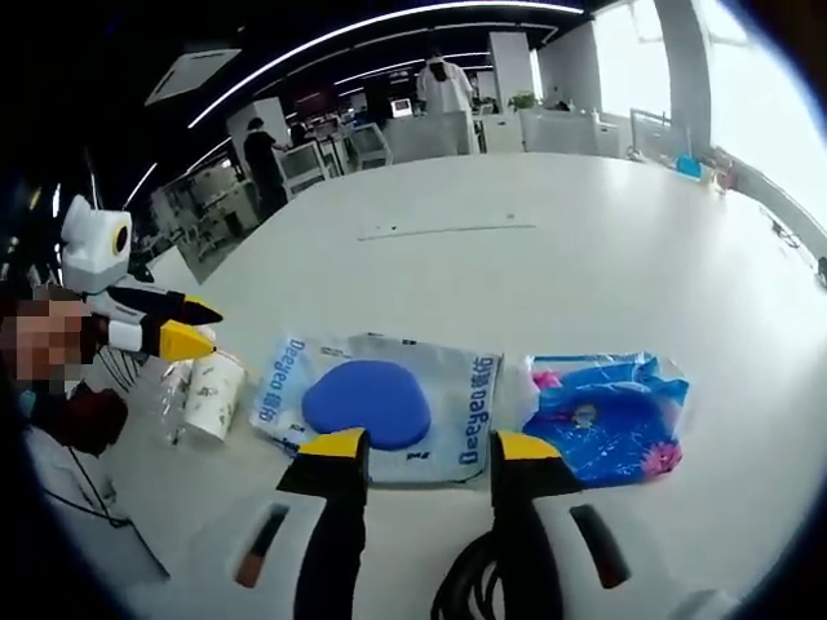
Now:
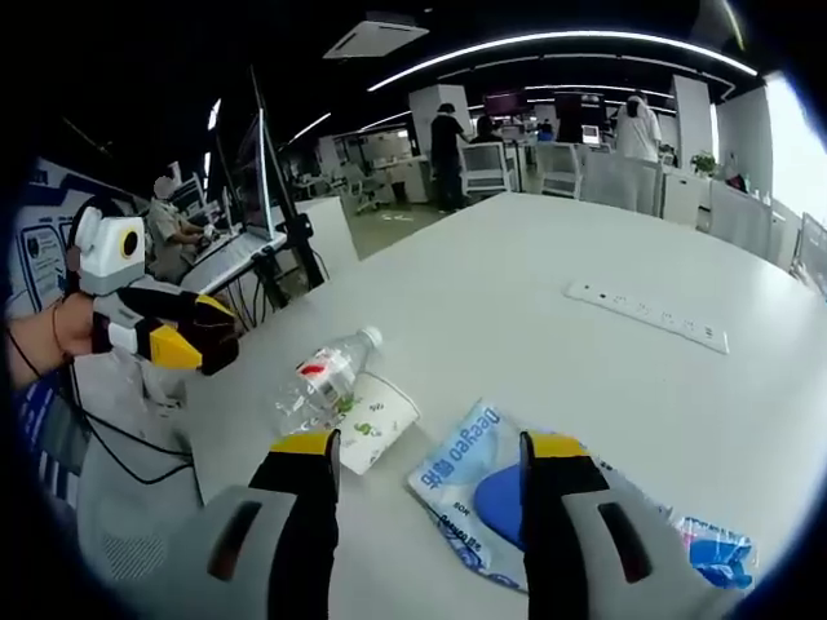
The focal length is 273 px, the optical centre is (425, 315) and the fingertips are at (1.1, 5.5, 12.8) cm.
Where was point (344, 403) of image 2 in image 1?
[188, 381]
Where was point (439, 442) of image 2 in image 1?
[260, 379]
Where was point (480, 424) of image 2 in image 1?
[289, 354]
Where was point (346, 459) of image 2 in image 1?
[199, 421]
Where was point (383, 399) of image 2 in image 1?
[210, 363]
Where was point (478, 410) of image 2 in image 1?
[284, 342]
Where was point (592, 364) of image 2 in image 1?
[387, 278]
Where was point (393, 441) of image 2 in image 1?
[233, 397]
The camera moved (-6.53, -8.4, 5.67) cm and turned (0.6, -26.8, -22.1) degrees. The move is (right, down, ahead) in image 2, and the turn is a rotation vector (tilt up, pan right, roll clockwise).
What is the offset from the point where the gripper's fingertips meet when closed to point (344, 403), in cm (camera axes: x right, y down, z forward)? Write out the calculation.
In image 1: (188, 381)
Lens distortion: too large to triangulate
Estimated depth ≈ 22.4 cm
Right of the camera ≈ -7.0 cm
Down from the camera ≈ 7.8 cm
Offset = (right, down, depth) − fingertips = (-7.0, 7.8, 22.4) − (1.1, 5.5, 12.8) = (-8.1, 2.3, 9.6) cm
Would closing now pinch that exact spot? no
